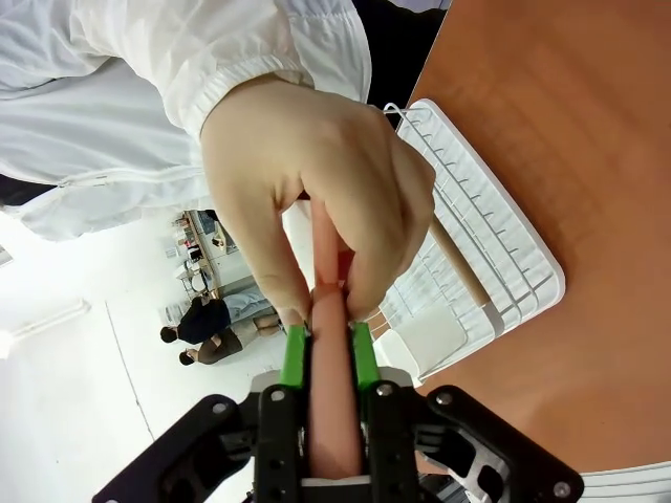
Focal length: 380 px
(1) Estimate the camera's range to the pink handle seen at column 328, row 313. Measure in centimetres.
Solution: approx. 15.3 centimeters
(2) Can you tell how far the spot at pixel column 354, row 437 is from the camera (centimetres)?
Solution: approx. 10.1 centimeters
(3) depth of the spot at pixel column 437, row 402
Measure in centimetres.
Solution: approx. 10.1 centimeters
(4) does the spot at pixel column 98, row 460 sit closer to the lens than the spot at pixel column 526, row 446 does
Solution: no
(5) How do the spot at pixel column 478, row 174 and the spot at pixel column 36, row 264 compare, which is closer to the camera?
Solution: the spot at pixel column 478, row 174
